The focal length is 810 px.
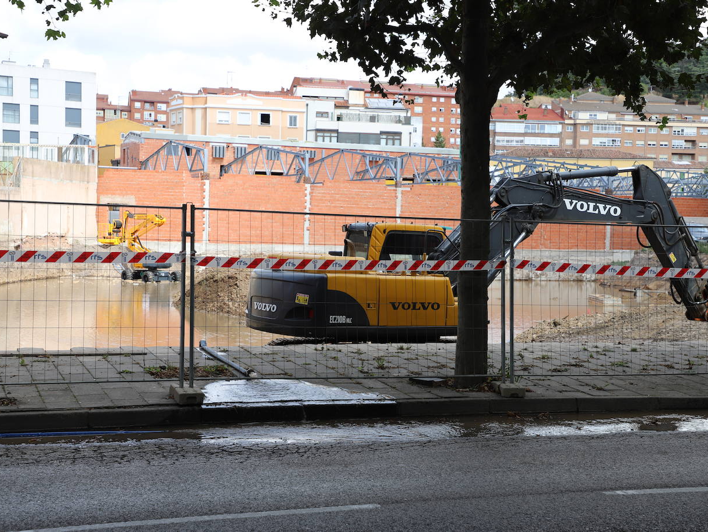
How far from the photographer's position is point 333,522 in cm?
483

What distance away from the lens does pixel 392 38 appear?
975 centimetres

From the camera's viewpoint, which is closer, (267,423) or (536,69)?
(267,423)

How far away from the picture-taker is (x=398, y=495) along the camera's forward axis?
5.44 m

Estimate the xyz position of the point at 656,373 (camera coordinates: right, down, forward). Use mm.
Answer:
(4003, 1418, 10693)

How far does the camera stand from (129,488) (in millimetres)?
5442

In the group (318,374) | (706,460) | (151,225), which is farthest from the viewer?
(151,225)

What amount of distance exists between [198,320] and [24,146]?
28.2 metres

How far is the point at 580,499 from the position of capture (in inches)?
214

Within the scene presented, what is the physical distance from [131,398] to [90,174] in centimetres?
4319

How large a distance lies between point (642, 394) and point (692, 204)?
6030cm

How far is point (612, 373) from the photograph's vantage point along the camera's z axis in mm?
10614

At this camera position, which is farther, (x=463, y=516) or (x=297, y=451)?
(x=297, y=451)

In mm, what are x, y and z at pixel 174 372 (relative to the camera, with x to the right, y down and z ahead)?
(-2103, 1245, 9499)

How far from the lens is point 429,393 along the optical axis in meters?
8.85

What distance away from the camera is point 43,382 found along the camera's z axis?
8581 millimetres

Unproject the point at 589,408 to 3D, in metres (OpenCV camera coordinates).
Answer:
(2.58, 1.55, 8.84)

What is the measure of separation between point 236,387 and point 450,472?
11.0ft

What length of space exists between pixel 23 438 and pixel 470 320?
4881 mm

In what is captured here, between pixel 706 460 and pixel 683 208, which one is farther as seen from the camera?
pixel 683 208

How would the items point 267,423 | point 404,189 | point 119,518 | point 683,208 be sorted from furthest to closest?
point 683,208, point 404,189, point 267,423, point 119,518

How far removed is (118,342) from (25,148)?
1239 inches

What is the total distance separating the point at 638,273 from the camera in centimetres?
989
